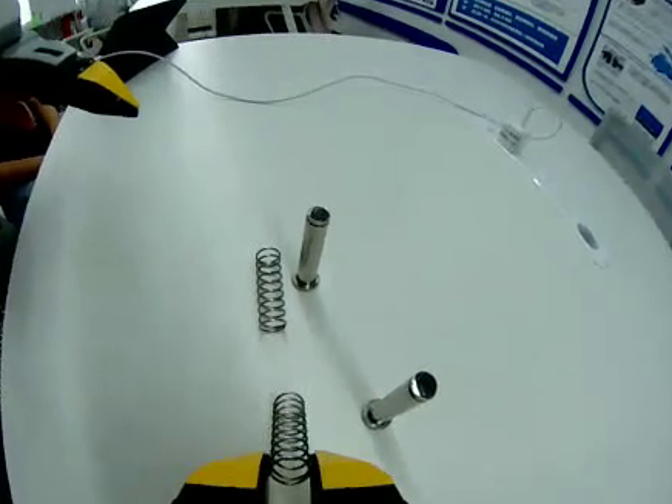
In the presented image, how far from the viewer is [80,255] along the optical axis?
0.182 metres

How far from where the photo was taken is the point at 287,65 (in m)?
0.459

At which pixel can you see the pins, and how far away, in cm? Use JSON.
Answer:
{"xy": [313, 247], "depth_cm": 17.0}

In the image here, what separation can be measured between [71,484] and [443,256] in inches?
11.28

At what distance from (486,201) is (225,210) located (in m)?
0.247

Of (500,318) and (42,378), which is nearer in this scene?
(42,378)

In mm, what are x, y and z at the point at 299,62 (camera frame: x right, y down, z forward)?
(-48, -319, 477)

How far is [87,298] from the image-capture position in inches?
6.42

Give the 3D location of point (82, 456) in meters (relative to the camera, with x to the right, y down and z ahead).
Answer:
(-0.130, 0.103, 0.105)

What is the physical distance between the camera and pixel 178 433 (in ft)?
0.424

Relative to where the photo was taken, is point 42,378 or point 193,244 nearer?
point 42,378

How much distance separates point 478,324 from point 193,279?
19.2 centimetres

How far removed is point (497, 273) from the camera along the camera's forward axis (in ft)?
0.799

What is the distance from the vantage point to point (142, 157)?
259 millimetres

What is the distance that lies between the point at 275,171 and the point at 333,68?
31.7 cm

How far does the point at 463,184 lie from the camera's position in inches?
12.40

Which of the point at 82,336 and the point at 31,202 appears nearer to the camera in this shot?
the point at 82,336

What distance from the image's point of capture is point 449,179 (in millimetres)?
313
